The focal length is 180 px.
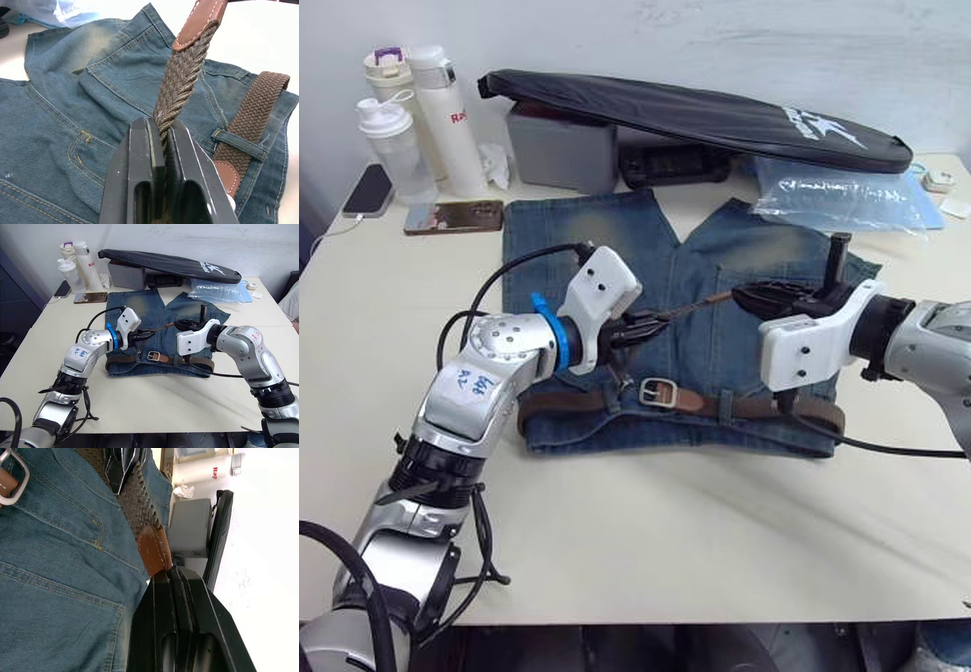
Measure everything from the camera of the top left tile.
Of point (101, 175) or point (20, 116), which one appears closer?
point (101, 175)

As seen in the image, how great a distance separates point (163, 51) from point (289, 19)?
326 mm

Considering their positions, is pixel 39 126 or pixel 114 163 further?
pixel 39 126

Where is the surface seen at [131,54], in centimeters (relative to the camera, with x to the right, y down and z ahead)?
(-3.0, -9.9, 32.1)

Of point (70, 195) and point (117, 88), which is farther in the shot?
point (117, 88)

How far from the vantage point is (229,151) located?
18.8cm

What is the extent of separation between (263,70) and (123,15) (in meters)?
0.328

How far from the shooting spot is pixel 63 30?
403 mm

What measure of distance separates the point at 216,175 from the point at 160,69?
10.05 inches

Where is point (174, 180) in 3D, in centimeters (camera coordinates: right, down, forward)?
(0.9, 2.3, 6.2)

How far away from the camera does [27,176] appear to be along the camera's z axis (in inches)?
7.55

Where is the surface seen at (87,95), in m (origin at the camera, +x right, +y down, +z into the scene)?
(-0.088, -0.024, 0.265)

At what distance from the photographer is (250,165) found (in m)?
0.176

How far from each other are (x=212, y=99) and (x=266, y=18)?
327 millimetres

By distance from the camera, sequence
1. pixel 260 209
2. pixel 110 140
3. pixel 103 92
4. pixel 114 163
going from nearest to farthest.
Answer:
1. pixel 114 163
2. pixel 260 209
3. pixel 110 140
4. pixel 103 92

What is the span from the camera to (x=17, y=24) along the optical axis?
46.2cm

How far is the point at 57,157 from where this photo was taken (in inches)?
8.07

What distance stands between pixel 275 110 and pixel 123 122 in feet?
0.609

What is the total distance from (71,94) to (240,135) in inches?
9.02

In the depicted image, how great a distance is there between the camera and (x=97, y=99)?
25.6 centimetres

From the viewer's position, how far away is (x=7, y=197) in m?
0.180

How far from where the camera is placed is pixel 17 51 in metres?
0.386

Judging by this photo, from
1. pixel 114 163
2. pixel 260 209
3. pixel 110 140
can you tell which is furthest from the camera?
pixel 110 140
